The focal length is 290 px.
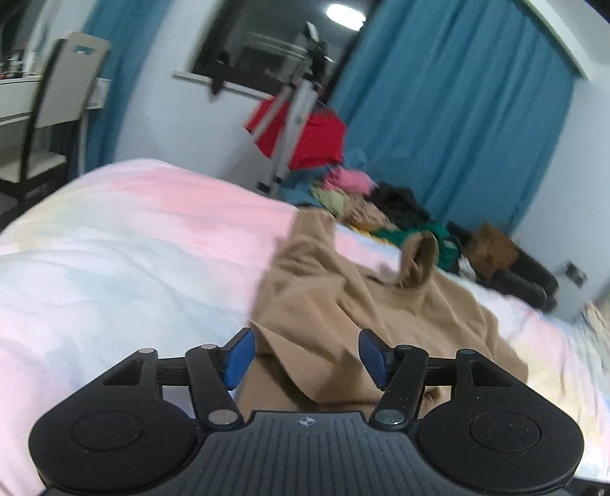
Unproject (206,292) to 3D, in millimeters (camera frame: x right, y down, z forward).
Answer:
(-74, 18, 196)

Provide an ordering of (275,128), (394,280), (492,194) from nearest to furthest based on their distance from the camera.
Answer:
(394,280) < (275,128) < (492,194)

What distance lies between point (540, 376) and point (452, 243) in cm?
85.2

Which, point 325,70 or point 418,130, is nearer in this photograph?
point 325,70

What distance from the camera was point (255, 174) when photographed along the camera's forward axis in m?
1.355

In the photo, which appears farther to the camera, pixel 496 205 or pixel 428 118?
pixel 496 205

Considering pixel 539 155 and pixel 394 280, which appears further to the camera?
pixel 539 155

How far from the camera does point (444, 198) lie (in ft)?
4.775

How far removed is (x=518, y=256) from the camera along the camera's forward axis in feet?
4.472

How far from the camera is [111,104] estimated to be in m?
1.018

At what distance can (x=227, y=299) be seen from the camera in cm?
20.1

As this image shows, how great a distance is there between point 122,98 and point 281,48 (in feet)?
2.846

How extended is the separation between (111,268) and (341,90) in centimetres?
124.8

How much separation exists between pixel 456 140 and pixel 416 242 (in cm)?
133.2

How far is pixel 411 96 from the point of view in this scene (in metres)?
1.139

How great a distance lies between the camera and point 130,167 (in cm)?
30.6

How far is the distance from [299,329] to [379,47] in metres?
1.404

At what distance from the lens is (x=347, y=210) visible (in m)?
1.081

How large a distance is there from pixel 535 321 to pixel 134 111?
1.838 metres

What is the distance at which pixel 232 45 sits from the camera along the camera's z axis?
1113 millimetres

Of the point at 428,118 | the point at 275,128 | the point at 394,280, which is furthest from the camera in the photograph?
the point at 428,118

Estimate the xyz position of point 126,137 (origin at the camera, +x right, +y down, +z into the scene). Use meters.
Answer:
(-0.974, -0.694, 1.174)

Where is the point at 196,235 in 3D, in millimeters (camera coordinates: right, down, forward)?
(-104, -30, 247)
